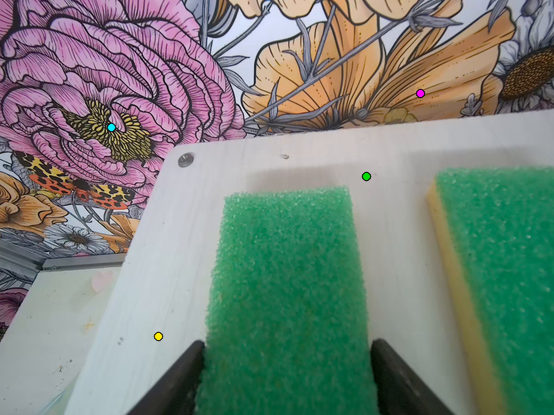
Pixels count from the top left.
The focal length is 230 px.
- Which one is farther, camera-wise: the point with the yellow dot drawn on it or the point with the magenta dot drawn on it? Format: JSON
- {"value": "point with the magenta dot drawn on it"}
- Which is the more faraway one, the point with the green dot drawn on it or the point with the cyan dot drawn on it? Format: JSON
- {"value": "point with the cyan dot drawn on it"}
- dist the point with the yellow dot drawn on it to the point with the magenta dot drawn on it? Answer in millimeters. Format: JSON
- {"value_mm": 333}
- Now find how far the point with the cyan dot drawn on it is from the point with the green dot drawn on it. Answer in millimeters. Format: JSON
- {"value_mm": 336}
